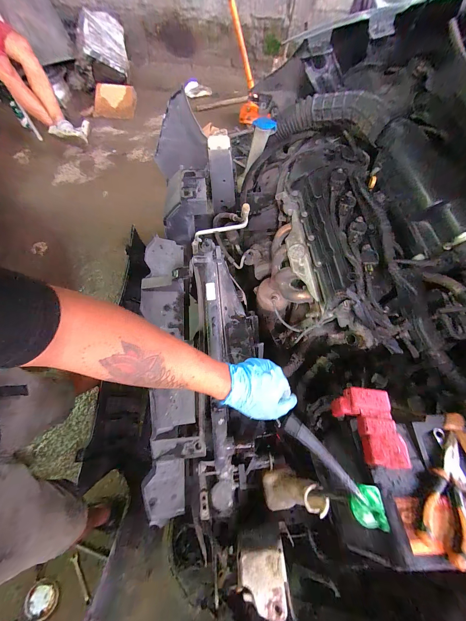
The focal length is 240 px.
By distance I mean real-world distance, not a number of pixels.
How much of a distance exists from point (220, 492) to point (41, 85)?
6.909 feet

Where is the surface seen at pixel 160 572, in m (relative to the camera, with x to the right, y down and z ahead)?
(-0.233, 0.837, 0.754)

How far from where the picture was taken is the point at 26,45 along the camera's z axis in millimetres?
1322

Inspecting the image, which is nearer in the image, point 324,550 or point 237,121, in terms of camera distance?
point 324,550

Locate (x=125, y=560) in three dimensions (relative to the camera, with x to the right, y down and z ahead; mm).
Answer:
(-352, 819, 774)

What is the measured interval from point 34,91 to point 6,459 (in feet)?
6.124

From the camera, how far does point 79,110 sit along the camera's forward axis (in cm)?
183.4

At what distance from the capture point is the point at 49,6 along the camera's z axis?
1451 mm

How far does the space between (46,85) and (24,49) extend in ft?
0.686

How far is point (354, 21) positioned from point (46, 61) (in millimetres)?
2180

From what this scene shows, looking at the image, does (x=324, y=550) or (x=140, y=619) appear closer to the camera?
(x=324, y=550)

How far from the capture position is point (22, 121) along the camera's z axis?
1.613 m

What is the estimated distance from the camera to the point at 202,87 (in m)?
1.887

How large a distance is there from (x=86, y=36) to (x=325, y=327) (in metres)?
2.292

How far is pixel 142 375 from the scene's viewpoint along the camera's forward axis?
0.931 ft

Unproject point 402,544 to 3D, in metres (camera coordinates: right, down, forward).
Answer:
(0.207, 0.284, 0.287)

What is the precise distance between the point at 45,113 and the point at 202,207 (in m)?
1.531

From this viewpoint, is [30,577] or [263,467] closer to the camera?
[263,467]

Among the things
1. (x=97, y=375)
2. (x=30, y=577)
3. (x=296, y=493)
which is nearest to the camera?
(x=97, y=375)

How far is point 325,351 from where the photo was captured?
2.281ft

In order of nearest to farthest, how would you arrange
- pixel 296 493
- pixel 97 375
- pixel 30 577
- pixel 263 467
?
pixel 97 375
pixel 296 493
pixel 263 467
pixel 30 577

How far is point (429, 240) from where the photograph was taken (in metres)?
0.497

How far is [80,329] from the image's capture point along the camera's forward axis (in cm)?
23.9
